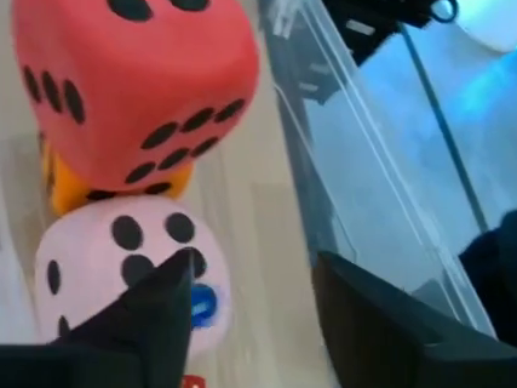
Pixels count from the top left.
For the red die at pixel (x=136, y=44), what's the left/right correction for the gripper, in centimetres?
3.7 cm left
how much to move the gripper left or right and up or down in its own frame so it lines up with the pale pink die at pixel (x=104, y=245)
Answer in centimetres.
6.0 cm left and 2.4 cm down
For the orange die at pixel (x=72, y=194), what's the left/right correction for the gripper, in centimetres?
8.7 cm left
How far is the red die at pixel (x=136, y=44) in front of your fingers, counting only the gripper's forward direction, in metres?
0.048 m
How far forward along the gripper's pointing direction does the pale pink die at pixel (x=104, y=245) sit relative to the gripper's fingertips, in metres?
0.062 m
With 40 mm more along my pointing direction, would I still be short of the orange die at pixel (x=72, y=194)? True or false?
true
